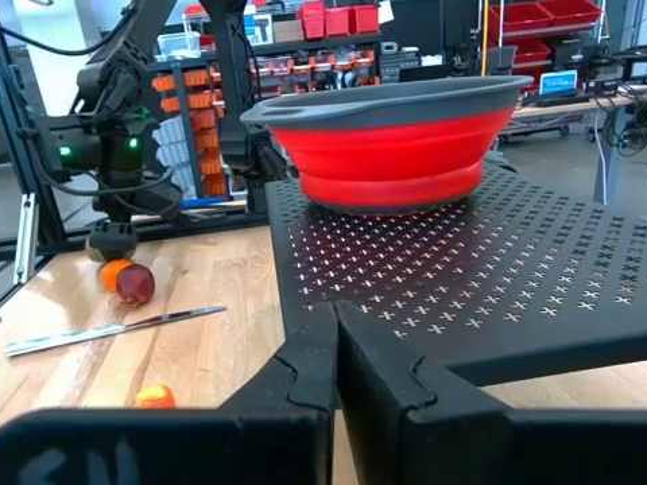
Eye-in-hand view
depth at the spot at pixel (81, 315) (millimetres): 499
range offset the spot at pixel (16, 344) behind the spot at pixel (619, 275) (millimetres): 234
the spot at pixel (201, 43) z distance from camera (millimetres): 2837
